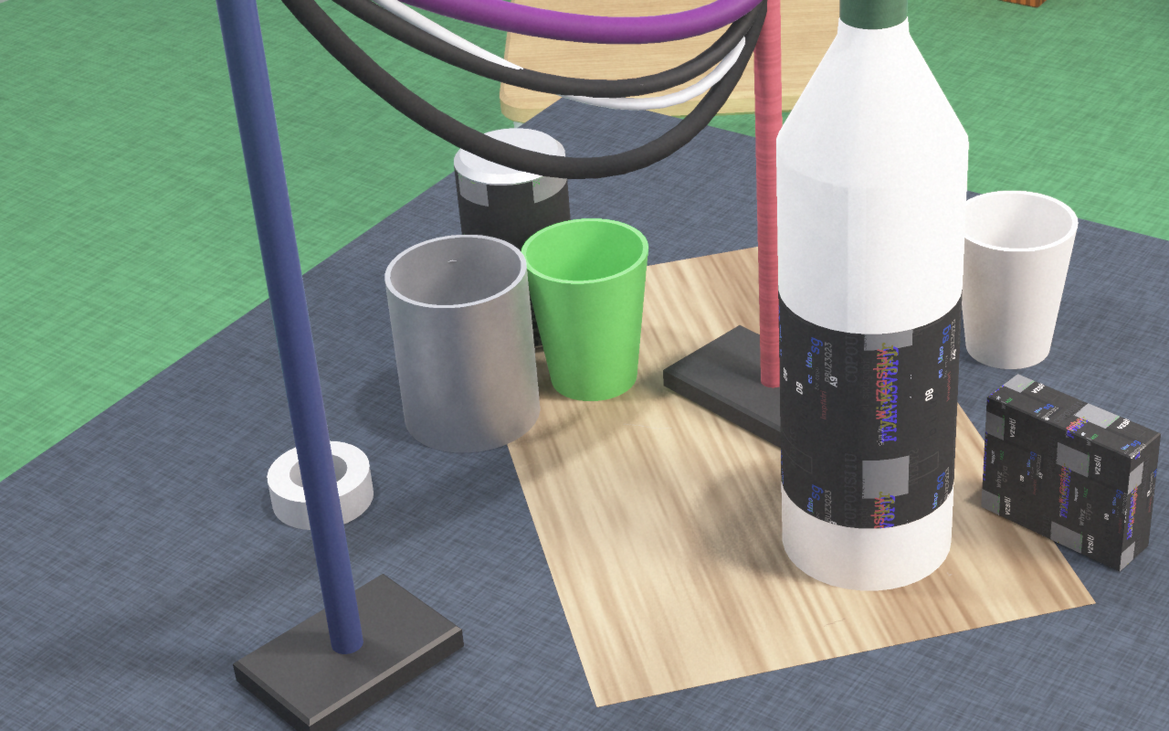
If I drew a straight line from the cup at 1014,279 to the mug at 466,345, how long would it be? It comes to 12.2 in.
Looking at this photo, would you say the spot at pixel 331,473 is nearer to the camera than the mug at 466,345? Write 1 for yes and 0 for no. 1
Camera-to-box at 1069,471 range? The box at 1069,471 sits about 40.0 in away.
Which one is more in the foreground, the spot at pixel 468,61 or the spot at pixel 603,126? Closer: the spot at pixel 468,61
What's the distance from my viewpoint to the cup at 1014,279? Around 44.8 in.
